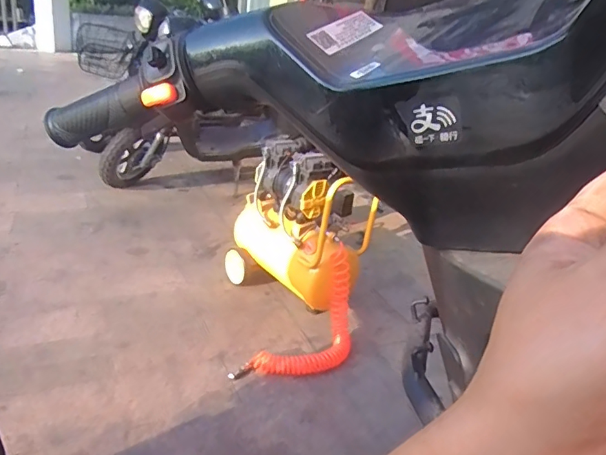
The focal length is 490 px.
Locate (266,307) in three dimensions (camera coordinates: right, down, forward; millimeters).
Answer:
(-128, 279, 1726)

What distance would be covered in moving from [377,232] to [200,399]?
3.288 ft

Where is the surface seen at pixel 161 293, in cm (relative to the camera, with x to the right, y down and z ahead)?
(-49.1, 22.8, 171.7)

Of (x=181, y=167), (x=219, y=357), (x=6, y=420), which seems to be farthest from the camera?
(x=181, y=167)

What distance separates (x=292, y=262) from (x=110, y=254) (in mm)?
730

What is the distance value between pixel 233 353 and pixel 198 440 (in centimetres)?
33.4

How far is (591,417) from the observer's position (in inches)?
5.74

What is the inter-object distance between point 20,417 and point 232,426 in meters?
0.491

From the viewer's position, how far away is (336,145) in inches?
12.82

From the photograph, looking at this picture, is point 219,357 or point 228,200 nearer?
point 219,357

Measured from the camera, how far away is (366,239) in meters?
1.692

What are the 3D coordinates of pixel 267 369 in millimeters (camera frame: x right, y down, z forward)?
(-103, 408, 1419)

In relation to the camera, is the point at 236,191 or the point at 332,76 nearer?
the point at 332,76

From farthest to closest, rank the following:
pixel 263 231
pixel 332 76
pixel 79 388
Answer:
1. pixel 263 231
2. pixel 79 388
3. pixel 332 76

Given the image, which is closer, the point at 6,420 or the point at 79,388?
the point at 6,420

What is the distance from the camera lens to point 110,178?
2441 millimetres

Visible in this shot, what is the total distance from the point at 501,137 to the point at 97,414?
4.025ft

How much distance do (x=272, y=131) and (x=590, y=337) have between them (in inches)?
103.00

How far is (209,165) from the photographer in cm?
281.5

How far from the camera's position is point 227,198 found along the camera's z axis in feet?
8.196

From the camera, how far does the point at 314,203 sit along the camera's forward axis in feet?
5.306

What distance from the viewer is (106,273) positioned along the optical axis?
67.86 inches

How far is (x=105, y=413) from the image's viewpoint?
1197 millimetres
